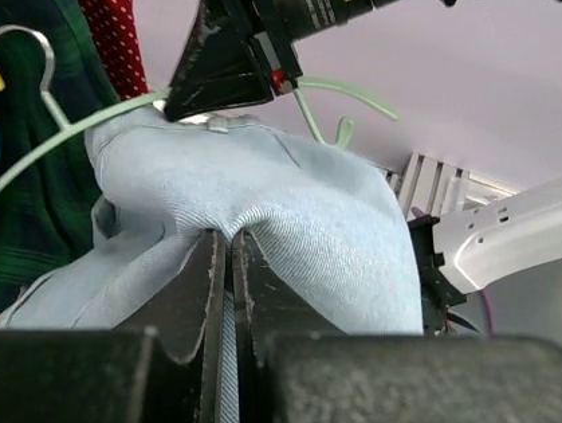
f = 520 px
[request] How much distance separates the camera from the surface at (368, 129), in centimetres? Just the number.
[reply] 82.8
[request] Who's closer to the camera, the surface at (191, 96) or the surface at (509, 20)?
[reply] surface at (191, 96)
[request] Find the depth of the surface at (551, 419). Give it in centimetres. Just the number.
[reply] 3.3
